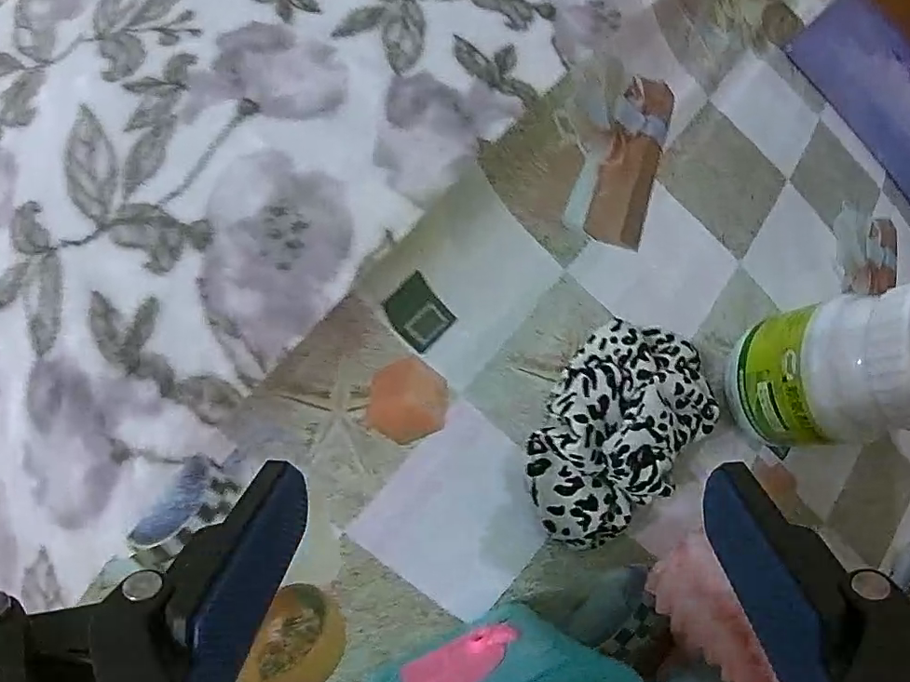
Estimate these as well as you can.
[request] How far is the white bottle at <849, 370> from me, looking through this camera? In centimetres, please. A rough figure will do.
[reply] 17
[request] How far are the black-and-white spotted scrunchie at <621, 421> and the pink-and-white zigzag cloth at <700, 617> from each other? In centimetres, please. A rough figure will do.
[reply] 9
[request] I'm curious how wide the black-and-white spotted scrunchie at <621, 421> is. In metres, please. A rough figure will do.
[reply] 0.05
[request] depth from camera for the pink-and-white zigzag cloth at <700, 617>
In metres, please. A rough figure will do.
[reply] 0.19
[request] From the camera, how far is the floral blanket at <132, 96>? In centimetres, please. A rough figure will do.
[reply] 20
